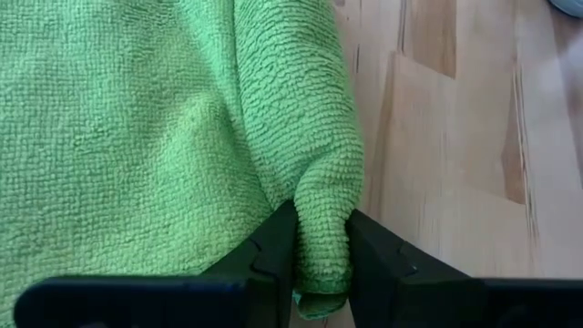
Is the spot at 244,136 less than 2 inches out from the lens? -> No
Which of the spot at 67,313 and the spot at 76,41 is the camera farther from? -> spot at 76,41
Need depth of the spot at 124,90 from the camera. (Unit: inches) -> 4.2
